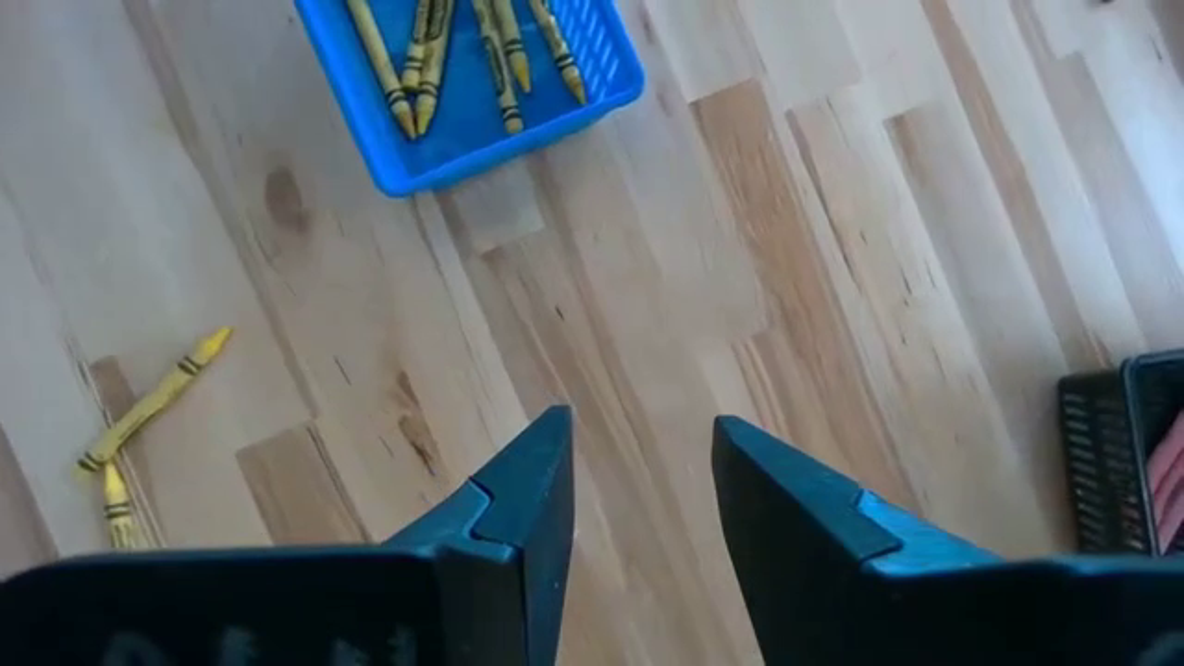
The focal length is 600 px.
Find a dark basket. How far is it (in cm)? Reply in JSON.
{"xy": [1120, 404], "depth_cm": 26.0}
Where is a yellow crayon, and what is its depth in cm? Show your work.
Position in the image: (174, 382)
Edges: (79, 475), (230, 328)
Apparent size = √((230 - 79)² + (475 - 328)²) = 211 px
Physical size ≈ 9.7 cm
Depth = focal length · physical size / apparent size = 600 · 9.7 / 211 = 27.6 cm
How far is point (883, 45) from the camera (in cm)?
30.5
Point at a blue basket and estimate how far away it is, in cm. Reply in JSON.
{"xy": [467, 123], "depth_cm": 28.6}
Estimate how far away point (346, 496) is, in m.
0.284
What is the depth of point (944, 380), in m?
0.306
